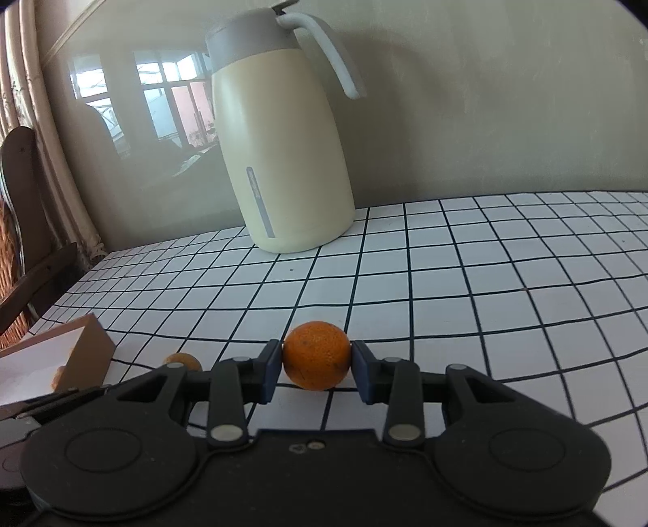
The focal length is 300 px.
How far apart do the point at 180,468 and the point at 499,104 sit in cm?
44.6

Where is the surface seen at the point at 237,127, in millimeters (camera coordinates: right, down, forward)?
(-79, -146, 267)

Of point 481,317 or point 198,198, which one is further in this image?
point 198,198

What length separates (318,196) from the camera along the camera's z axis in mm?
301

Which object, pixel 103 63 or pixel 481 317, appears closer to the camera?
pixel 481 317

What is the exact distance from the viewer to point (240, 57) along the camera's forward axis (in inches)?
9.02

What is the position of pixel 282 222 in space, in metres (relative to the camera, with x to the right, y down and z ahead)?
(-0.037, -0.054, 0.306)

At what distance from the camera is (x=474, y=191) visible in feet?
1.21

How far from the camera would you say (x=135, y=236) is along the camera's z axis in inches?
22.30

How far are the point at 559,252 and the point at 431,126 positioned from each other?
228 mm

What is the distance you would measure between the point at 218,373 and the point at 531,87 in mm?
457

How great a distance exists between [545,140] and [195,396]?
1.538 ft

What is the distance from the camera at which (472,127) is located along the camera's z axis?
32.4 cm

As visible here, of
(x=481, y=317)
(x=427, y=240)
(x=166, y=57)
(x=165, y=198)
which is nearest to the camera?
(x=481, y=317)

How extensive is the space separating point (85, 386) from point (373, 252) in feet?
0.97

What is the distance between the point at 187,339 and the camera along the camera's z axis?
246 mm

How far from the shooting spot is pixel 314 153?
28.2 centimetres

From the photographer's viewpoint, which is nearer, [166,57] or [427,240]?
[427,240]

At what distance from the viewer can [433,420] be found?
0.13m

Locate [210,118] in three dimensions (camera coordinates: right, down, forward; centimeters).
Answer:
(-16.5, -24.1, 39.9)

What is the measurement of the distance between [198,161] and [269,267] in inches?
10.32

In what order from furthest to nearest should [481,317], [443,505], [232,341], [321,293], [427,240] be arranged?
[427,240] → [321,293] → [232,341] → [481,317] → [443,505]

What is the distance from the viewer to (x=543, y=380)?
0.421 feet
